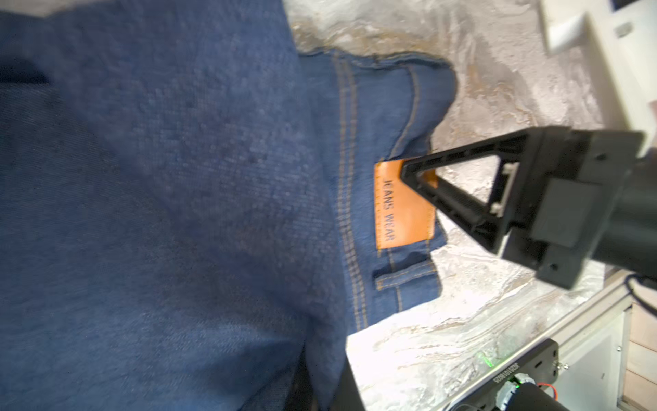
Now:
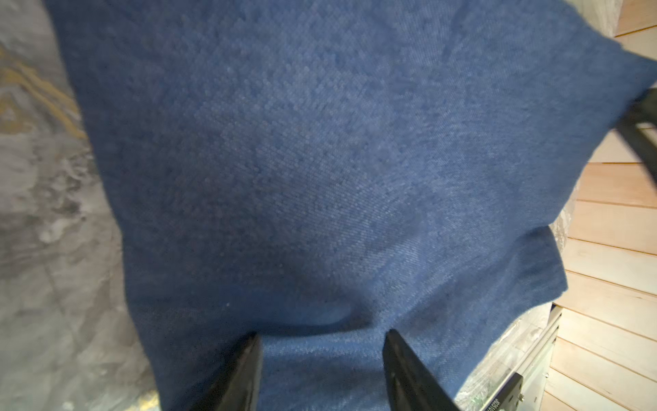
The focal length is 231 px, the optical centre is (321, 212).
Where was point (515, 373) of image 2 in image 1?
[548, 339]
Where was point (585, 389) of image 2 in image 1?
out of view
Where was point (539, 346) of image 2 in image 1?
[594, 312]
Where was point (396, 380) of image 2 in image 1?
on the gripper
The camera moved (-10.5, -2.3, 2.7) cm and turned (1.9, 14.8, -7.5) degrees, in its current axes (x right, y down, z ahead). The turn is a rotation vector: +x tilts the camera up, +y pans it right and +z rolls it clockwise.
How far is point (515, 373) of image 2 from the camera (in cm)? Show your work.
Match in image 1: (548, 339)
Lens distortion: small, but non-square pixels can throw off triangulation
Depth by eye ≈ 37.2 cm
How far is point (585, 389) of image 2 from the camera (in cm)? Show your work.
Match in image 1: out of view, so can't triangulate
Depth by eye ≈ 47.7 cm
